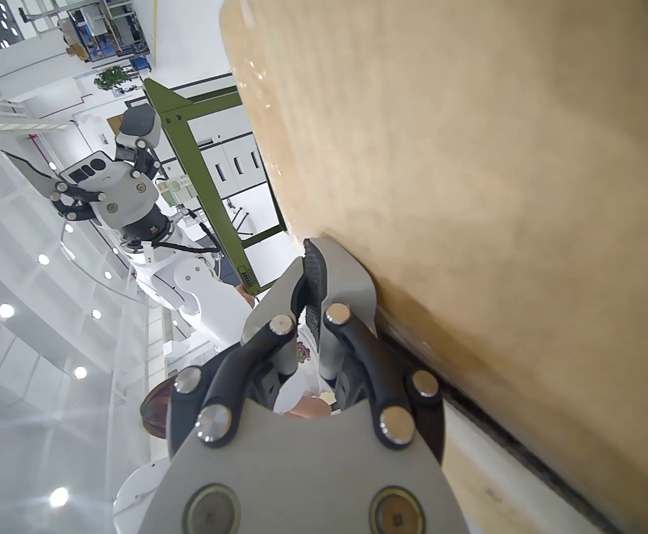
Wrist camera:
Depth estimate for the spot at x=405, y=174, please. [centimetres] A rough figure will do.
Approx. 7 centimetres

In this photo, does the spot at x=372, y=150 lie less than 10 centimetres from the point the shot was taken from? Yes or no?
Yes

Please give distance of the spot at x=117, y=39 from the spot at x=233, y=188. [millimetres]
Approx. 5165 millimetres

